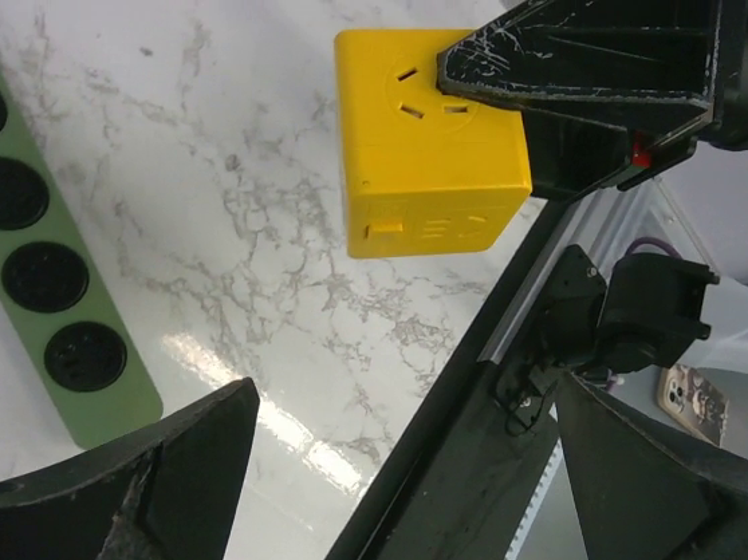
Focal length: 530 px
For alignment with the green power strip @ <28, 244>, the direction of travel is left.
Projected onto the approach axis, the distance from the fingertips to the green power strip @ <28, 244> comes to 12cm.
Laterally, the yellow cube @ <436, 166> lies away from the gripper tips by 1cm to the right.
